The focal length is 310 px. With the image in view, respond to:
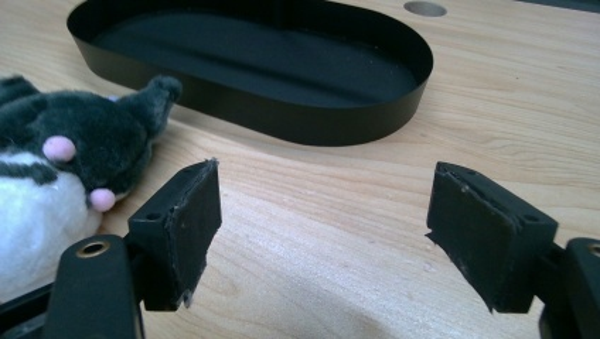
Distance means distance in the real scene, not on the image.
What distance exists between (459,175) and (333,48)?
0.223 meters

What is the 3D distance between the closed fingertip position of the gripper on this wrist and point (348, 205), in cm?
5.5

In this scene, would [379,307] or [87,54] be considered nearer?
[379,307]

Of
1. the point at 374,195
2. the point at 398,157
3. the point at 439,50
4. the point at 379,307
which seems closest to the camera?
the point at 379,307

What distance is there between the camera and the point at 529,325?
0.407 feet

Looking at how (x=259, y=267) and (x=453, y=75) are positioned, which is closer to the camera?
(x=259, y=267)

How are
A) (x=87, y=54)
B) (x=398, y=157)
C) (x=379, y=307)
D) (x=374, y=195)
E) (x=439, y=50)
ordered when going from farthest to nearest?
(x=439, y=50) > (x=87, y=54) > (x=398, y=157) > (x=374, y=195) > (x=379, y=307)

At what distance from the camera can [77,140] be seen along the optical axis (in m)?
0.129

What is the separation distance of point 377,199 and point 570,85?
0.221m

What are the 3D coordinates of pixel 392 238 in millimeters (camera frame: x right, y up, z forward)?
(45, -34, 150)

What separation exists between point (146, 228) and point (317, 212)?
0.340 feet

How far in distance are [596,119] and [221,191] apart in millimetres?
268

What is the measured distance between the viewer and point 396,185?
6.81 inches

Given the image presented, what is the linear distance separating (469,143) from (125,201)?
209 mm

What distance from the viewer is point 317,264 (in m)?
0.139

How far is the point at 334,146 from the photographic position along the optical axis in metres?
0.193

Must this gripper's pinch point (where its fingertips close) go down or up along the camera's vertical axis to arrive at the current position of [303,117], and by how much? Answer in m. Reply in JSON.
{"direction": "up", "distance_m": 0.036}

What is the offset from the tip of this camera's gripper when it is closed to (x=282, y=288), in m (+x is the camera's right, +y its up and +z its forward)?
(-0.016, -0.045, 0.019)

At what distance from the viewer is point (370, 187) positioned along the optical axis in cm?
17.2

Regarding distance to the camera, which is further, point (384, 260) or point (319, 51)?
point (319, 51)

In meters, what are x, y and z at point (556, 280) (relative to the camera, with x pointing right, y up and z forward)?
(0.051, -0.022, 0.061)

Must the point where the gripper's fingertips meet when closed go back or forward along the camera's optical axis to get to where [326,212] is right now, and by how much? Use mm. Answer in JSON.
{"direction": "forward", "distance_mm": 47}

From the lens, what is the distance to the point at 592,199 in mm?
171

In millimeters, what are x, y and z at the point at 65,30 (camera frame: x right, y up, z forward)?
(-226, 135, 296)

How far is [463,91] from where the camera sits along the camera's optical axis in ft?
0.797

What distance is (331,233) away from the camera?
151 millimetres
